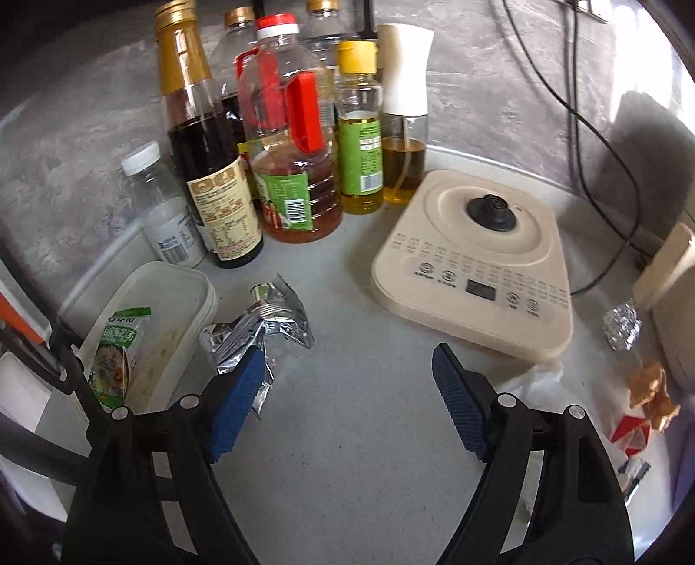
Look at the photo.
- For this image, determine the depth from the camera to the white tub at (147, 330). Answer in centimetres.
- approximately 17.2 centimetres
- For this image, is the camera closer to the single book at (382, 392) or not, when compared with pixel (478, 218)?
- not in the image
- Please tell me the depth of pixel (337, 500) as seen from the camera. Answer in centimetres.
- approximately 11.5 centimetres
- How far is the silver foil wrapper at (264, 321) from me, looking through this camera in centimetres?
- approximately 15.6 centimetres
